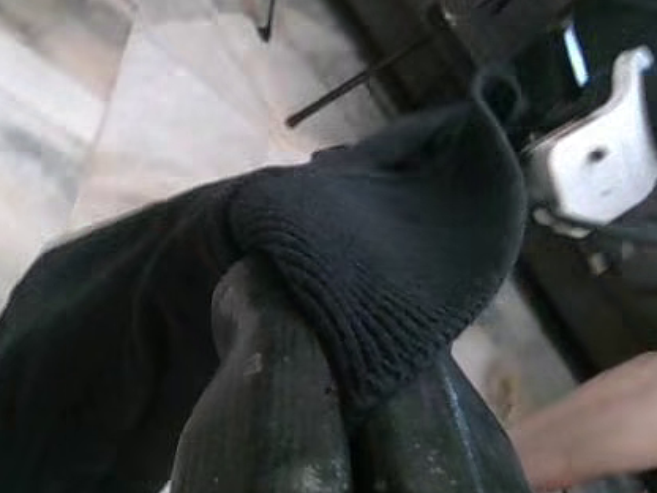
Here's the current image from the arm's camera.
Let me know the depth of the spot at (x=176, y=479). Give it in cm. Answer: The depth is 6.0 cm.
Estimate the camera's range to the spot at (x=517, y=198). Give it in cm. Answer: 10.1 cm, roughly.
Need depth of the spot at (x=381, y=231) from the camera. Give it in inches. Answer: It's 3.4 in away.
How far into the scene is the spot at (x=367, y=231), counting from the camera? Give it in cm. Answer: Maybe 8.3 cm.
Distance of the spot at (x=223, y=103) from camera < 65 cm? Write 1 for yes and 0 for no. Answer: 0
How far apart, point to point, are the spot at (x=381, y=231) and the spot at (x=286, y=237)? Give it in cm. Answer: Estimated: 1.5 cm.
